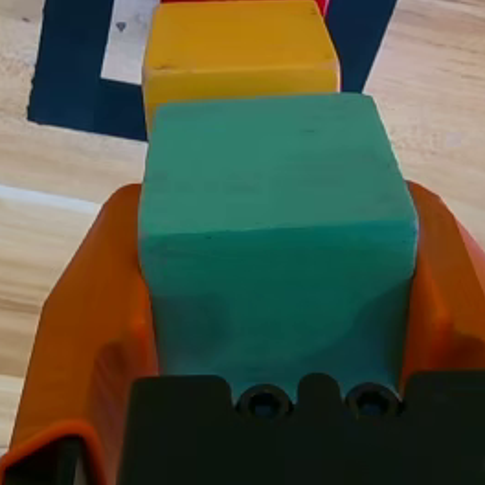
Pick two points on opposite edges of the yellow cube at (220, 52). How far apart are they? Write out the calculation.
True size ≈ 3.9 cm
Edge pixels: (144, 67), (327, 33)
Size in the image = √((327 − 144)² + (67 − 33)²) = 186 px
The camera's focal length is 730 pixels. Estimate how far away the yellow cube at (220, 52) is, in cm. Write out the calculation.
Distance from the camera = focal length × true size ÷ size in the image = 730 × 3.9 ÷ 186 = 15.3 cm
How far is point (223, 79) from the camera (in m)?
0.14
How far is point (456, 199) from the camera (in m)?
0.25
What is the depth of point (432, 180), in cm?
24.9
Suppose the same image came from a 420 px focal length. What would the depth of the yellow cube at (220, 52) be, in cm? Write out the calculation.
Distance from the camera = focal length × true size ÷ size in the image = 420 × 3.9 ÷ 186 = 8.8 cm
